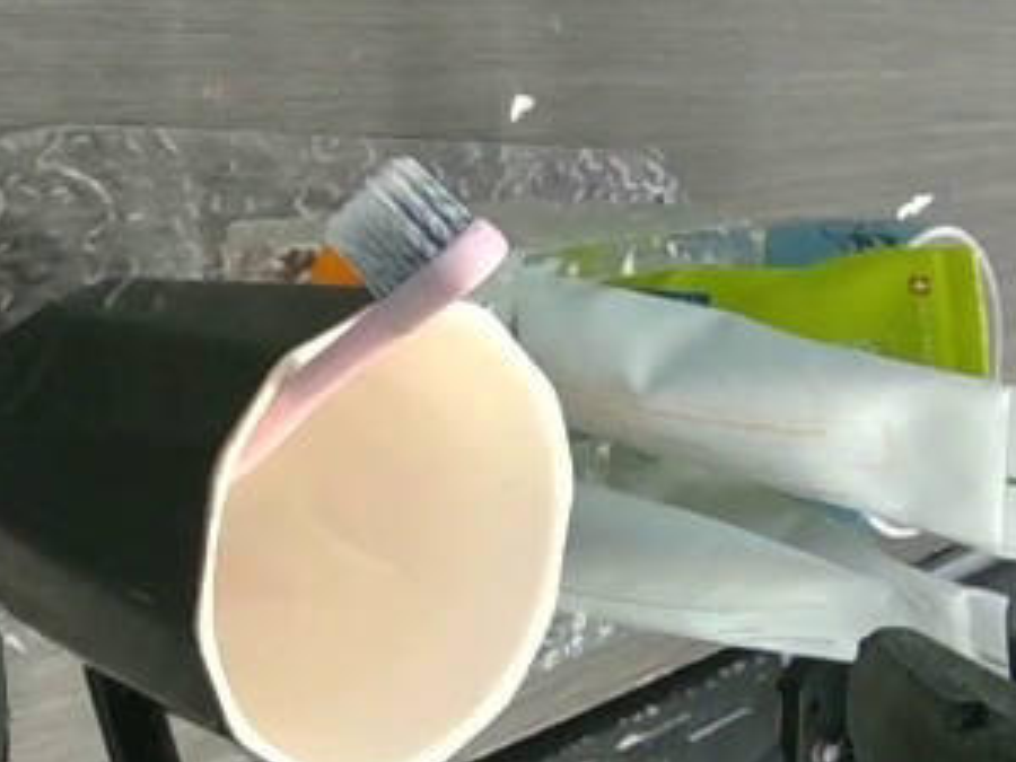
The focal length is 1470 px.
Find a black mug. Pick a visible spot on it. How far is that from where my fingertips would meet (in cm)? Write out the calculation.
Where the fingertips would meet: at (421, 632), depth ≈ 14.9 cm
Black mug: at (303, 601), depth ≈ 23.8 cm
Ahead = object depth - fingertip depth = 23.8 - 14.9 = 8.9 cm
Right of the fingertips ≈ -2.1 cm
Down from the fingertips ≈ 0.6 cm
Straight-line distance = sqrt(ahead^2 + right^2 + down^2) = sqrt(8.9^2 + (-2.1)^2 + 0.6^2) = 9.2 cm
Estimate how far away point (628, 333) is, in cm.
30.4
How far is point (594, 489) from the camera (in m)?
0.306
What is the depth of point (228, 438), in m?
0.214
